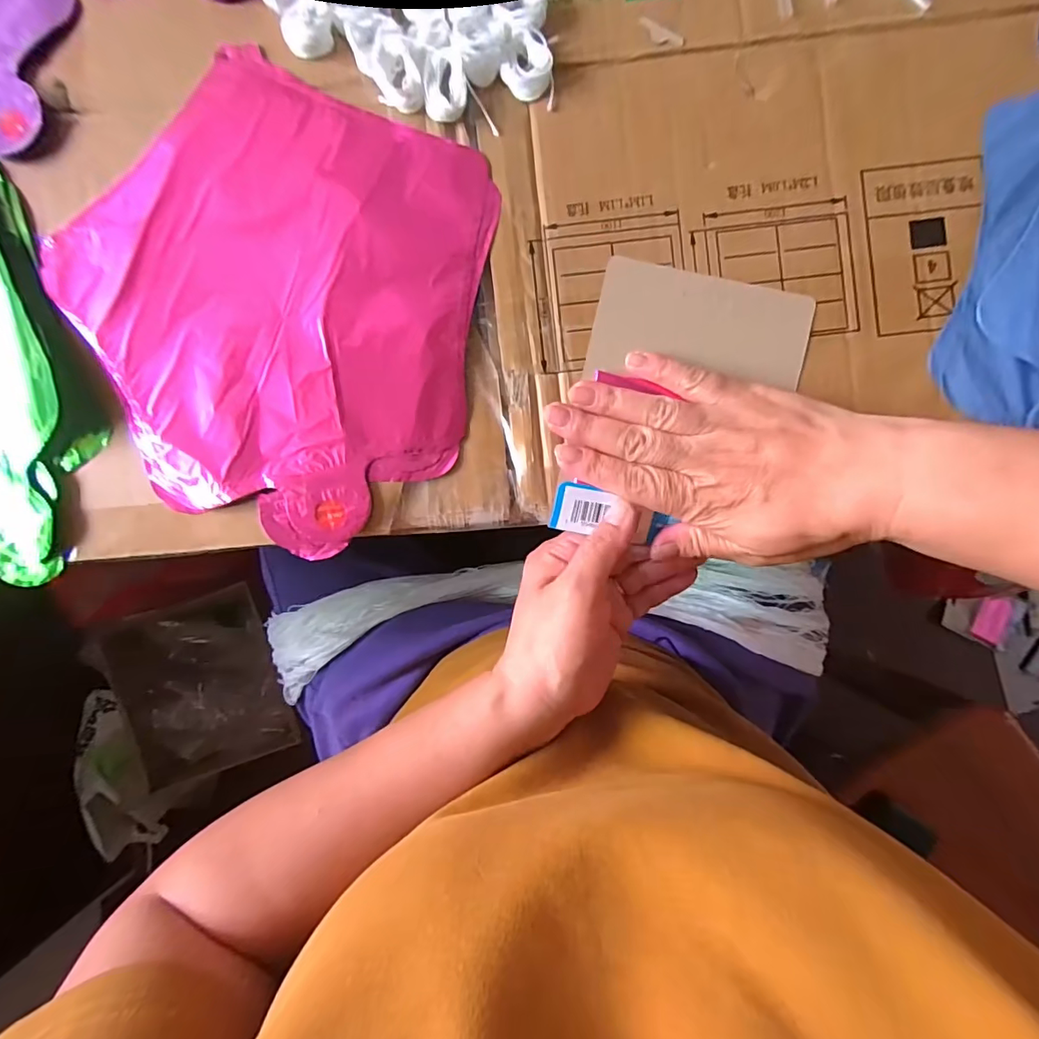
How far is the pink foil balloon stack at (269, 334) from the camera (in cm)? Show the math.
Opposite edges: (45, 236), (465, 435)
Actual size ≈ 25.7 cm
Apparent size = √((465 − 45)² + (435 − 236)²) = 465 px
Focal length ≈ 500 px
Depth = focal length × actual size / apparent size = 500 × 25.7 / 465 = 27.6 cm
